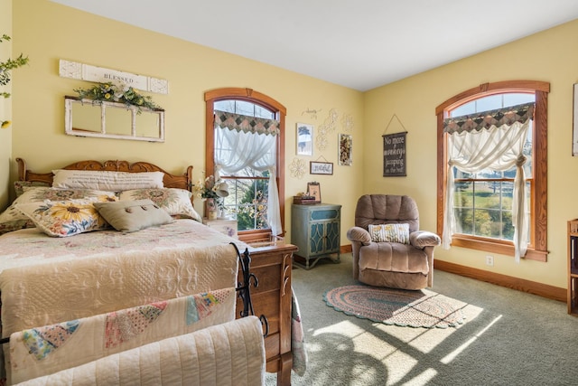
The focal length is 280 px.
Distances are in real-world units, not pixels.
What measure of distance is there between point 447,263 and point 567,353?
1.97 meters

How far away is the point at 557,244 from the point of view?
3043mm

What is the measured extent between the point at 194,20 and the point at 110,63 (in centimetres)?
100

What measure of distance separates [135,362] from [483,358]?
7.32 ft

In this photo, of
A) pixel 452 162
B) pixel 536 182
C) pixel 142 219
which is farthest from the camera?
pixel 452 162

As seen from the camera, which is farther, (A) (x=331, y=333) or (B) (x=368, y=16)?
(B) (x=368, y=16)

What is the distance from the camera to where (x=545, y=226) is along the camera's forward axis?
3.12 m

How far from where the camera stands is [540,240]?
3148 millimetres

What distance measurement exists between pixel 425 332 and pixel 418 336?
111 mm

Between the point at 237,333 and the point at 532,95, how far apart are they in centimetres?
411

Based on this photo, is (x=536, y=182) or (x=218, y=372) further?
(x=536, y=182)

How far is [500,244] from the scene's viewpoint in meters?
3.46

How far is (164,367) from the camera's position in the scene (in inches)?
40.4

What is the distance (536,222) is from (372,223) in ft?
5.94

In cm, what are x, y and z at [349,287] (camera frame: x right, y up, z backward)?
(72, -112, -331)

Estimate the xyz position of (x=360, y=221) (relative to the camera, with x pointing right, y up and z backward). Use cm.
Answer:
(103, -42, -401)

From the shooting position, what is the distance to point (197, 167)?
3.52m

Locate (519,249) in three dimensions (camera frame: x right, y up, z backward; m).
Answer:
(2.67, -0.65, -3.22)

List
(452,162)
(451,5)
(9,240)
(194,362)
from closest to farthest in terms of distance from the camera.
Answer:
(194,362) < (9,240) < (451,5) < (452,162)

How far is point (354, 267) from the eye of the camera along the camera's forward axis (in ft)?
11.4

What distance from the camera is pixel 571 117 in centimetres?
294

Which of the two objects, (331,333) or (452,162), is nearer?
(331,333)

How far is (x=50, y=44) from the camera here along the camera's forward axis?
269 centimetres
